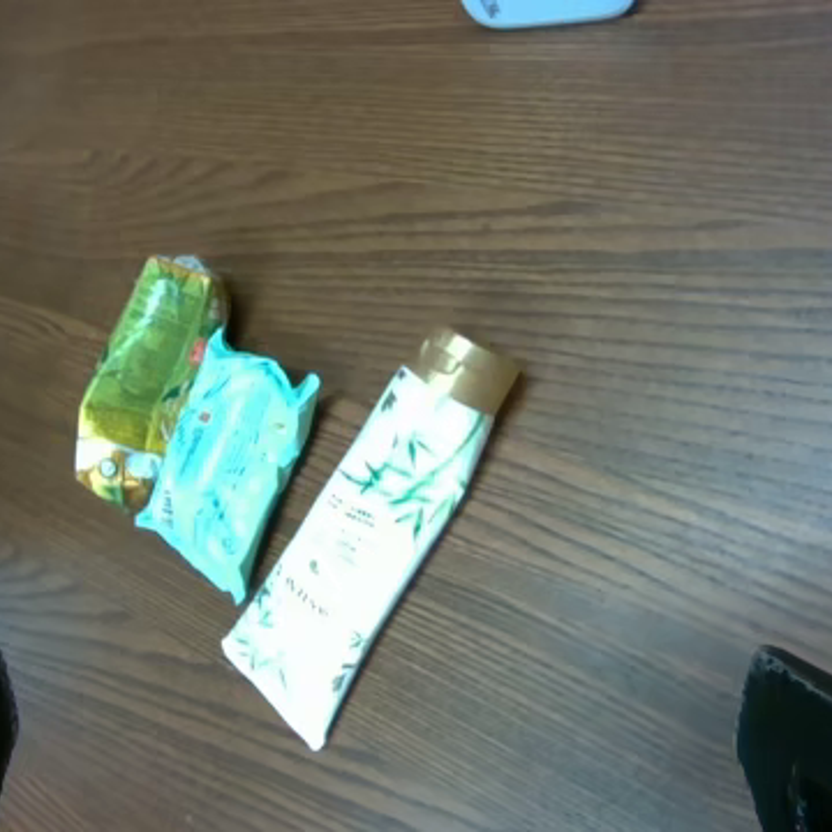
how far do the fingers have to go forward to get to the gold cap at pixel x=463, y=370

about 237 millimeters

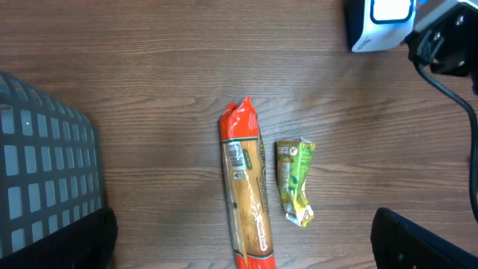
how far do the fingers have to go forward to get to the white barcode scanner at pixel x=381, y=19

about 369 millimeters

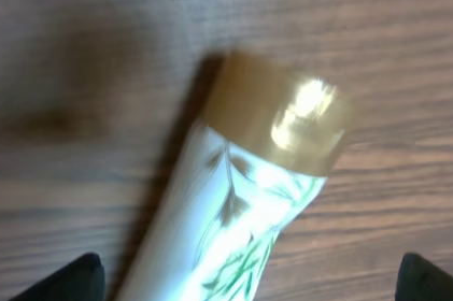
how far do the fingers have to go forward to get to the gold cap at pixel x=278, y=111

about 27 millimeters

